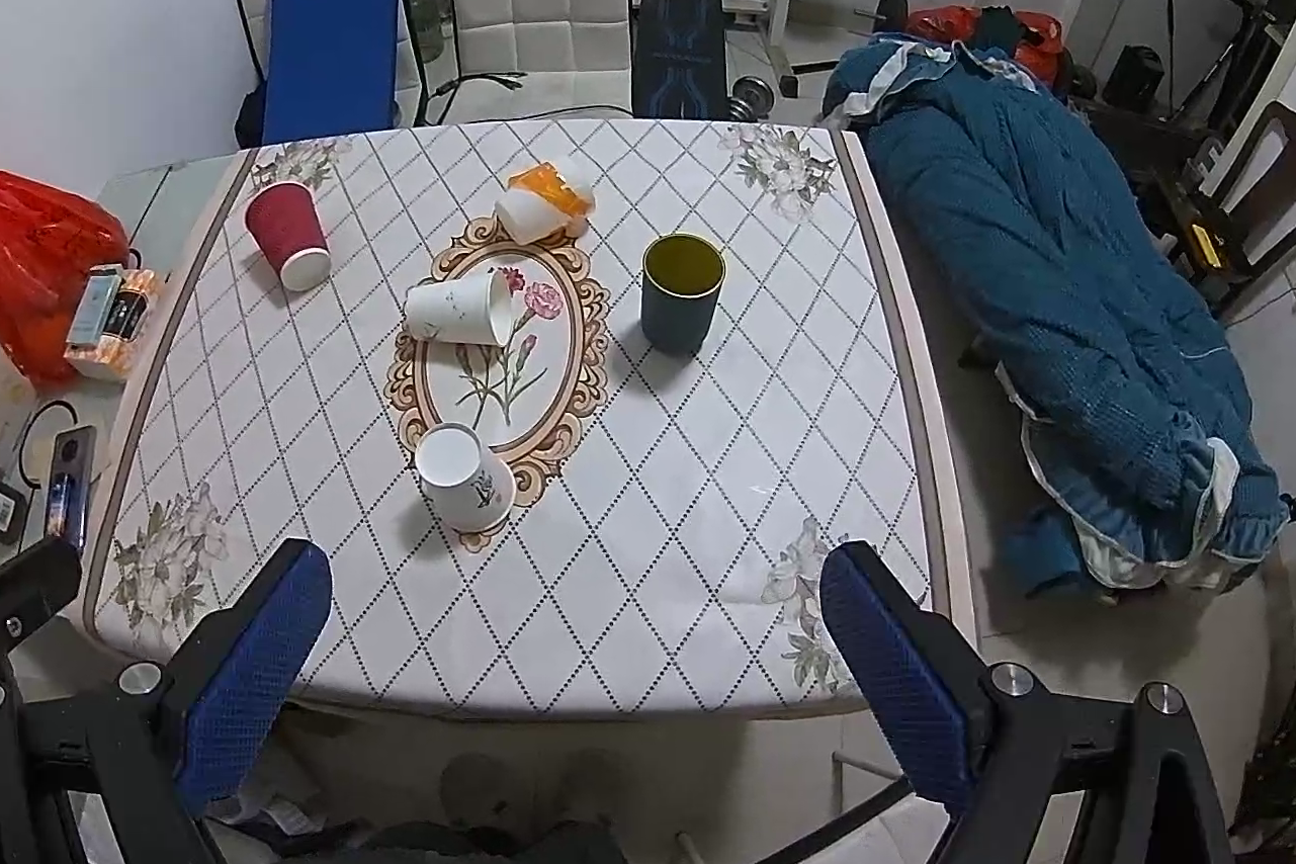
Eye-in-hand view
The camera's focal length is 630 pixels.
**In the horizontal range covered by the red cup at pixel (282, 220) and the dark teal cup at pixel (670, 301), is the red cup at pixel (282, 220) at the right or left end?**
Left

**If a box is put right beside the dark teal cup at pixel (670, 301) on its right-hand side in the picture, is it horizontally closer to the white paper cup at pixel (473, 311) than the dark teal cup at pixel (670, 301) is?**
No

